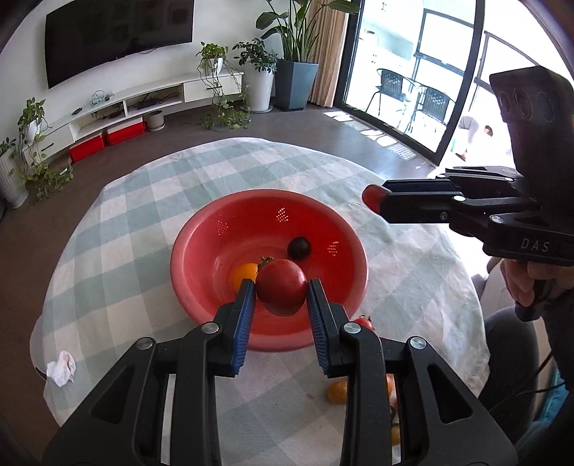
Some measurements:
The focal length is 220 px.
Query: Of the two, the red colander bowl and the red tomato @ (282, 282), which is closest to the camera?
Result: the red tomato
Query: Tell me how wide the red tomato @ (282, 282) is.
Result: ~2.8 centimeters
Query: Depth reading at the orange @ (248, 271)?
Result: ~23.5 centimeters
